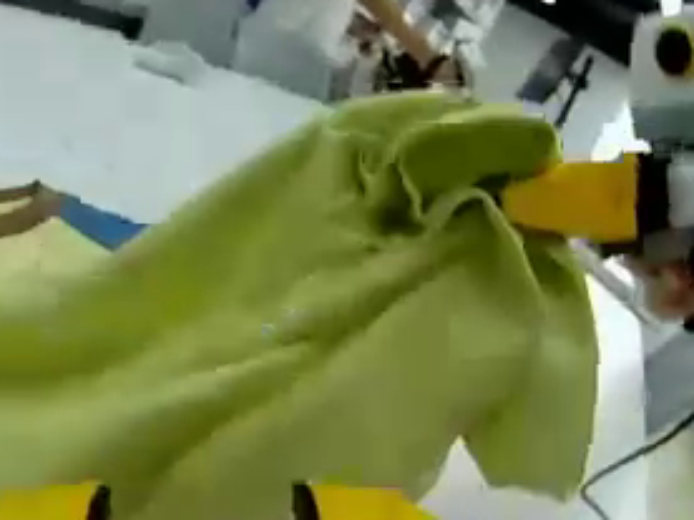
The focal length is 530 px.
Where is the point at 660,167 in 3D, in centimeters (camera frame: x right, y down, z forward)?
(10.9, -2.9, 15.7)

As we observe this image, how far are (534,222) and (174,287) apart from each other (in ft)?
0.373

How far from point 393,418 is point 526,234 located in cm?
7.1

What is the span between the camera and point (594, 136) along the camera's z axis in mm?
5037

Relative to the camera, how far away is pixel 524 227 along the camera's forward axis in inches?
6.56

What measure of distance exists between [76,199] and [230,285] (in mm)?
257

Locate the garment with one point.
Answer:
[154,357]

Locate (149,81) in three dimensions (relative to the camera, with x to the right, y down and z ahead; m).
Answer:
(-0.306, -0.288, 0.777)

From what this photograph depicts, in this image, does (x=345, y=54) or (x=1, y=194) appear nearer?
(x=1, y=194)

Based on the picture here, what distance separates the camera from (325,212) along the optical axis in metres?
0.165

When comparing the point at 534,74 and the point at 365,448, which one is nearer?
the point at 365,448

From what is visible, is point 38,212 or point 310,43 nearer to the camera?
point 38,212

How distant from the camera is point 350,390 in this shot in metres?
0.150

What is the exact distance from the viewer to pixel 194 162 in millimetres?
561

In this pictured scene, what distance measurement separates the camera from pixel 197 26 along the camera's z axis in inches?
84.64

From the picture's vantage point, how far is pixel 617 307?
1524mm

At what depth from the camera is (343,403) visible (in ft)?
0.489

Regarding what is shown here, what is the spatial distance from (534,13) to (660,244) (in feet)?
19.408
